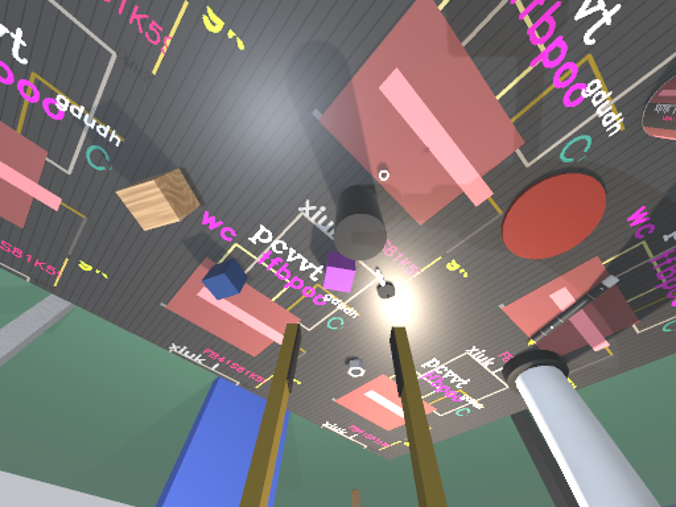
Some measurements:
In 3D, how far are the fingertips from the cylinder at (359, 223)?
The cylinder at (359, 223) is 105 millimeters away.
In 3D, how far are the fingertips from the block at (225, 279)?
The block at (225, 279) is 220 millimeters away.
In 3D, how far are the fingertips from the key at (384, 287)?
The key at (384, 287) is 216 millimeters away.
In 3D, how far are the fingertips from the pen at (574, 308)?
The pen at (574, 308) is 378 millimeters away.
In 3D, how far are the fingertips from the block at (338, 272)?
The block at (338, 272) is 163 millimeters away.
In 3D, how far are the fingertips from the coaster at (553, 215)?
The coaster at (553, 215) is 287 millimeters away.
